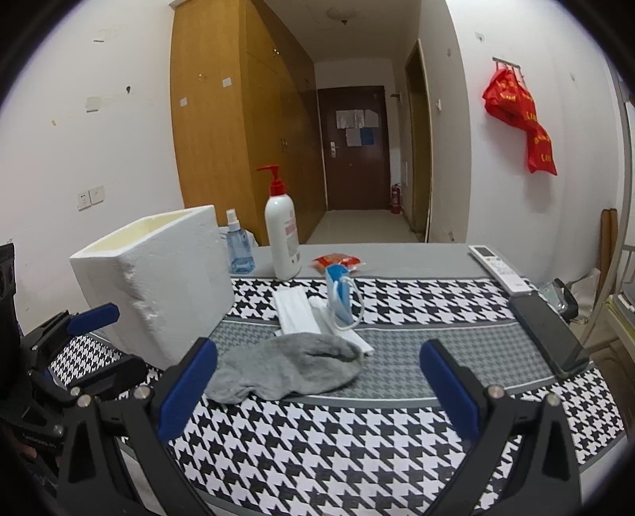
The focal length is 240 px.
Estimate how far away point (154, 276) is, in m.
0.211
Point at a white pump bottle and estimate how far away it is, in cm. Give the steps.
Position in the image: (283, 233)
Edge pixels: (273, 165), (288, 279)
Apparent span = √((288 − 273)² + (279 − 165)²) = 115 px
Physical span ≈ 19.7 cm
Depth = focal length × physical span ÷ apparent span = 240 × 19.7 ÷ 115 = 41.1 cm
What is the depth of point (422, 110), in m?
2.040
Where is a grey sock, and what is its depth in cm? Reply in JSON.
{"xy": [286, 371], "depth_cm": 24.0}
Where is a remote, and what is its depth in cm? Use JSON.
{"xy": [500, 267], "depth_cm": 35.3}
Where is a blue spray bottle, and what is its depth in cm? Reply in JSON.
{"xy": [238, 245], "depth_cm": 45.3}
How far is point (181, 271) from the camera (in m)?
0.254
